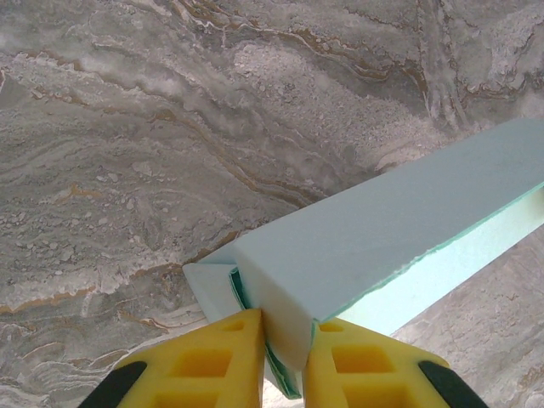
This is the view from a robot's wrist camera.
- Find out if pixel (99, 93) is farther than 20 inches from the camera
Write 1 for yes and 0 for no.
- 0
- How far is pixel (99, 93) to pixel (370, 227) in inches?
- Pixel (370, 227) lies at a distance from pixel (99, 93) of about 6 inches.
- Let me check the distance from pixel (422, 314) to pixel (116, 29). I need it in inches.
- The actual distance between pixel (422, 314) and pixel (116, 29) is close to 11 inches.
